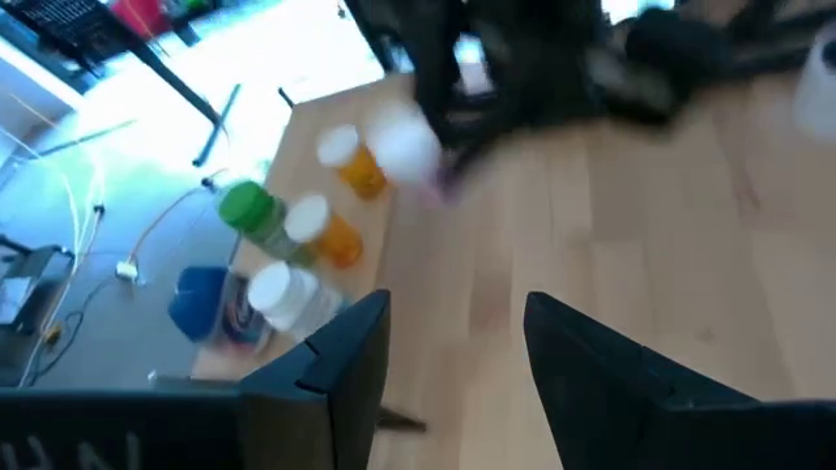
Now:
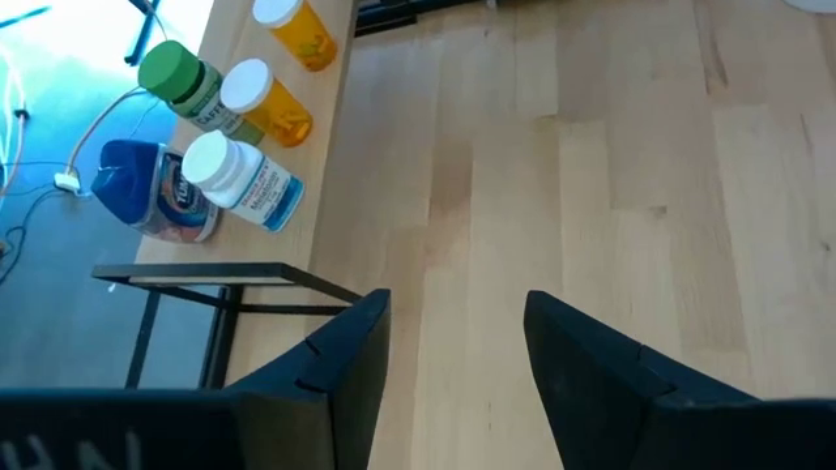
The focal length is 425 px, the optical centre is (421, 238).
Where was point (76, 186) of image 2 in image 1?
[134, 274]
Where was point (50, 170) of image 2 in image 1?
[114, 260]
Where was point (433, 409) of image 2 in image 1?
out of view
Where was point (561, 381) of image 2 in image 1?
on the gripper
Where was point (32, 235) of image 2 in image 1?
[87, 320]
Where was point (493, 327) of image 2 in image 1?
[536, 452]
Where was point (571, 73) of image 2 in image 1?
[604, 195]
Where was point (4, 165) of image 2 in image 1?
[76, 254]
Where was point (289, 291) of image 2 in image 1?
hidden
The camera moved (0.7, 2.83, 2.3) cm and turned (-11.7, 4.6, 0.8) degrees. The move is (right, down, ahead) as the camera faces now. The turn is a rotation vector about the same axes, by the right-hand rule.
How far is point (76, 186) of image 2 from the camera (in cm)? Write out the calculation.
Same point in image 1: (134, 274)
Lens distortion: small
With the camera's turn undone = (134, 274) rotated by (11.7, -4.6, -0.8) degrees = (80, 191)
Shift in y = 191 - 186 = 5 px, too small to triangulate
Estimated depth: about 206.8 cm
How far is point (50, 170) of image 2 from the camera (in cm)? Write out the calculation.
Same point in image 1: (114, 260)
Lens distortion: small
With the camera's turn undone = (114, 260) rotated by (11.7, -4.6, -0.8) degrees = (55, 176)
Shift in y = 176 - 170 = 6 px, too small to triangulate
Estimated depth: about 219.8 cm
